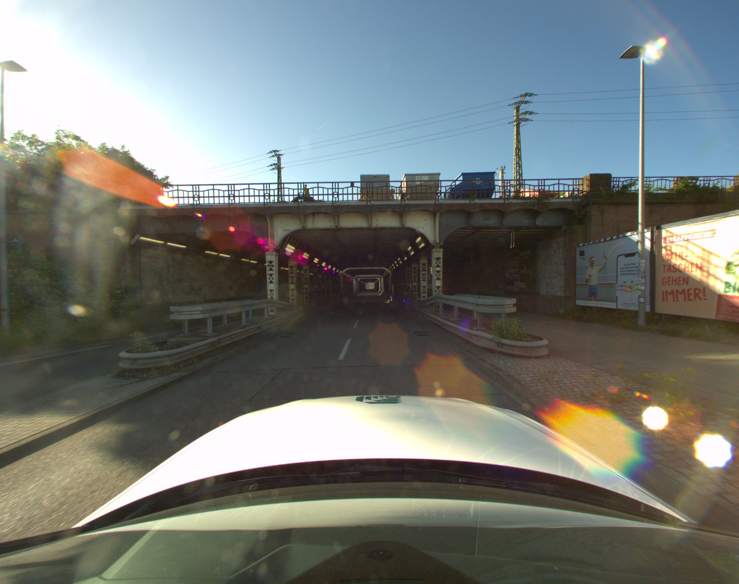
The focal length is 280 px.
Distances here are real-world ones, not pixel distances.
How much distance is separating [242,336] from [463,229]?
10933 mm

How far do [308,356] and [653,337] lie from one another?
9.09m

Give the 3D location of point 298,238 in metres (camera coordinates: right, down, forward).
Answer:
(-4.26, -2.85, 15.37)

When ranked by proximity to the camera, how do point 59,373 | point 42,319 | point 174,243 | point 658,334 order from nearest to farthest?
point 59,373
point 658,334
point 42,319
point 174,243

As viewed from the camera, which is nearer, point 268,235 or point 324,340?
point 324,340

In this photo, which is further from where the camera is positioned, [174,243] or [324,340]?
[174,243]

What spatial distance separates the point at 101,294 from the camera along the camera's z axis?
37.2 ft

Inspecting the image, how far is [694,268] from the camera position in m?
7.65

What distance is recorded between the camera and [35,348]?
341 inches

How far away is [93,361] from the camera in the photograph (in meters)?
7.13

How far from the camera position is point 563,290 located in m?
13.4

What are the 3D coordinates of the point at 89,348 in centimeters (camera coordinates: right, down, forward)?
(-924, 186, 896)

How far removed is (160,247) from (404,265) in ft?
61.3

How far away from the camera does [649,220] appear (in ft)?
41.2

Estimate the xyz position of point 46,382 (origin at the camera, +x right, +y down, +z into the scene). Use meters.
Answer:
(-6.47, 1.78, 5.45)

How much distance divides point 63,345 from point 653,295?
19418 millimetres

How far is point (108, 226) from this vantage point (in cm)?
1217

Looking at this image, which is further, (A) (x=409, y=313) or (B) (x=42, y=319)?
(A) (x=409, y=313)

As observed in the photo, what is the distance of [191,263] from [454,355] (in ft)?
54.1

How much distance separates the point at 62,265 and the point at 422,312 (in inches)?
616

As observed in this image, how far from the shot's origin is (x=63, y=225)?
40.1 feet

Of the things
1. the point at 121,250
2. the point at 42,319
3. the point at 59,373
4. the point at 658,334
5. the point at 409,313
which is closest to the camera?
the point at 59,373

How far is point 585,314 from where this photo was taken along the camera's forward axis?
39.2 feet
